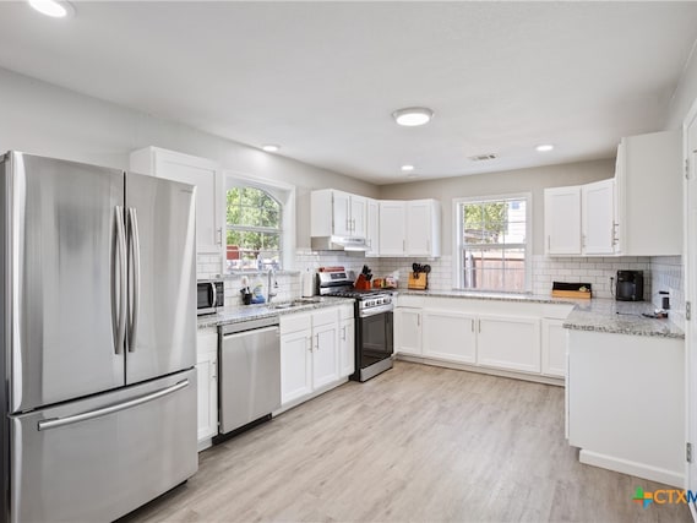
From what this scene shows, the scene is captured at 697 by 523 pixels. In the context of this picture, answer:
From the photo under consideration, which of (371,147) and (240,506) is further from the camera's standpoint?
(371,147)

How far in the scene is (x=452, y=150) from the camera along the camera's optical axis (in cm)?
411

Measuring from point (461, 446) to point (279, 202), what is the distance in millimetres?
2947

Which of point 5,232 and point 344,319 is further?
point 344,319

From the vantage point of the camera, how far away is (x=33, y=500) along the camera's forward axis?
1739 millimetres

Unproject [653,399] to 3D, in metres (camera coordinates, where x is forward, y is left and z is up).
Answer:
(2.43, -1.81, -0.82)

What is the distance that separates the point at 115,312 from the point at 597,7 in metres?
2.63

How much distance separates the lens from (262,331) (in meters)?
3.19

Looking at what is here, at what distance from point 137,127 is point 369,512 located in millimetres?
2973

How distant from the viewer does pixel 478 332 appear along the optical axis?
459cm

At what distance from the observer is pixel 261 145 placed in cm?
387

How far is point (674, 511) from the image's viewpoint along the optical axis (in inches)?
85.2

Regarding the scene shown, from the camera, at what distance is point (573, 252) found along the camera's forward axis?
4.35m

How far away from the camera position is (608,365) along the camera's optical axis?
2.55 metres

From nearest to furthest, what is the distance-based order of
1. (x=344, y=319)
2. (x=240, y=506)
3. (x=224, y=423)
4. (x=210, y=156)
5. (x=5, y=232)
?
(x=5, y=232)
(x=240, y=506)
(x=224, y=423)
(x=210, y=156)
(x=344, y=319)

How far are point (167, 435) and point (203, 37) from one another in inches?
82.8

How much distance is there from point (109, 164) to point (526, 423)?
3698 millimetres

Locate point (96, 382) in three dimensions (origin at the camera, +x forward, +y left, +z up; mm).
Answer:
(1922, 1201, -577)

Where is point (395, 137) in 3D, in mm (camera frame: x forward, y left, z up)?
(3692, -421, 1122)

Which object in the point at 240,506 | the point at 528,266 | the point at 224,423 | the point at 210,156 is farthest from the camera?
the point at 528,266

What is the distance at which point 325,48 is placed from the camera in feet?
6.97

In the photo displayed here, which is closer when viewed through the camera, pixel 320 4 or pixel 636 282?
pixel 320 4

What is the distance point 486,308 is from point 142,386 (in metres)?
3.60
